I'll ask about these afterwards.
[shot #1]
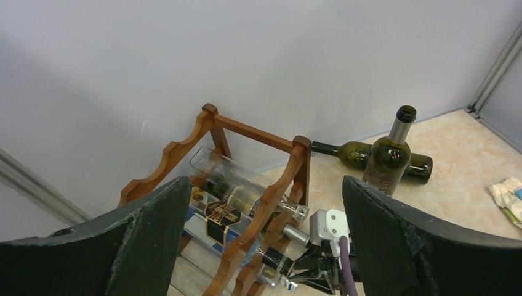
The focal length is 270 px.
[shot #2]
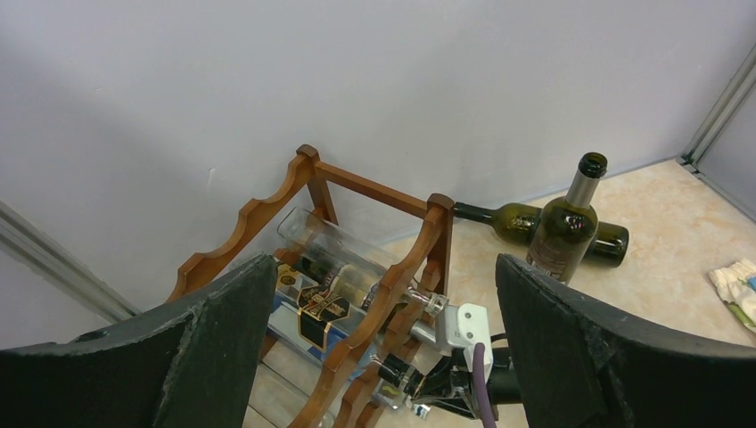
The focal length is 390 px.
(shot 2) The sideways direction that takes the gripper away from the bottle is left.
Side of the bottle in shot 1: right.
